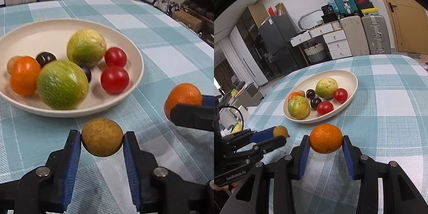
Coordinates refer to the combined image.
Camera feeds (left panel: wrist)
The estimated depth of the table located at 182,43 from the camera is 35.7 cm.
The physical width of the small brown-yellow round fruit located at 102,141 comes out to 2.7 cm.
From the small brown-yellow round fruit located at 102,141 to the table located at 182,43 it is 32.0 cm.
